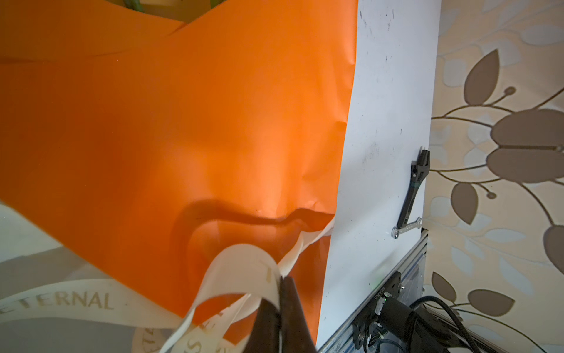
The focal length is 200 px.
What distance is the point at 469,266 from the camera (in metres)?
0.56

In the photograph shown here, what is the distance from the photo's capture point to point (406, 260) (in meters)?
0.54

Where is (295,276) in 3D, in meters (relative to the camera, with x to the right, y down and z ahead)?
(0.020, 0.130, 0.274)

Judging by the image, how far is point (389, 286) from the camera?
0.47 m

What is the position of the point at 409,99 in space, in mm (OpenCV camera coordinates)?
(272, -151, 414)

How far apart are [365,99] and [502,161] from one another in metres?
0.43

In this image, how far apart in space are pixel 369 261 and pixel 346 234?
0.12 meters

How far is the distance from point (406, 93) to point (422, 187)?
0.26m

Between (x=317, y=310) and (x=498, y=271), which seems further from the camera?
(x=498, y=271)

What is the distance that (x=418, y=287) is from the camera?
63.1 centimetres

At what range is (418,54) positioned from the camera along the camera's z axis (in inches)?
16.09

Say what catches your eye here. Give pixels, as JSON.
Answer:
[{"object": "cream lettered ribbon", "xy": [244, 259]}]

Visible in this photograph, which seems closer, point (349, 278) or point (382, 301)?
point (349, 278)

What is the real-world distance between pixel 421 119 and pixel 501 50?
0.674 ft

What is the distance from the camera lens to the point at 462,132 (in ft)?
1.68

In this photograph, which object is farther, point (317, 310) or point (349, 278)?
point (349, 278)

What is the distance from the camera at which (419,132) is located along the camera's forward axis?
0.47m

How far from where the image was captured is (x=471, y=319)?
586mm
